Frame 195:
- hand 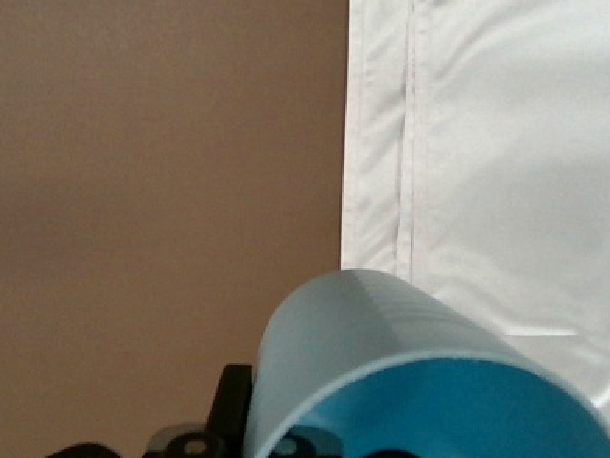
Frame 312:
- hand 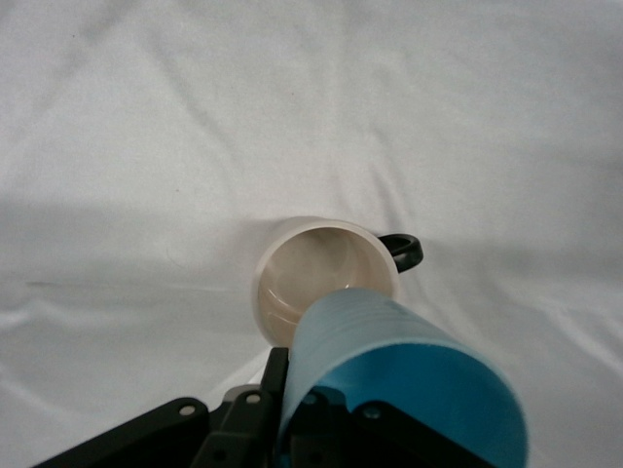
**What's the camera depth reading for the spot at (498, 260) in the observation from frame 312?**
About 352 mm.

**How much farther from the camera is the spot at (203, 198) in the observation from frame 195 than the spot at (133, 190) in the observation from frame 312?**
166 mm.

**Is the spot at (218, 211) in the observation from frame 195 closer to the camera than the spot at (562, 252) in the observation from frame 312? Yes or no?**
No.

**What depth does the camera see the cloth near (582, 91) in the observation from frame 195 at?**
About 433 mm.

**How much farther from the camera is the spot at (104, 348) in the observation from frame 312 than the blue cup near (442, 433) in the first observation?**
124 mm.

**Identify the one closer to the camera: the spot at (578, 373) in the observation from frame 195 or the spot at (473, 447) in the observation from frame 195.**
The spot at (473, 447) in the observation from frame 195.

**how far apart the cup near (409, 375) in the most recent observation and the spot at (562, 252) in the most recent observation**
About 271 mm.

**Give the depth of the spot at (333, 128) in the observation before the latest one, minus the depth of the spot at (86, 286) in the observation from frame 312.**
145 mm.

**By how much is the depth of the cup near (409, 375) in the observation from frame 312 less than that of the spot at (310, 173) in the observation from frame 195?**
276 mm.

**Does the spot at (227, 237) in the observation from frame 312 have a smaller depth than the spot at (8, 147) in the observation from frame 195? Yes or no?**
Yes.

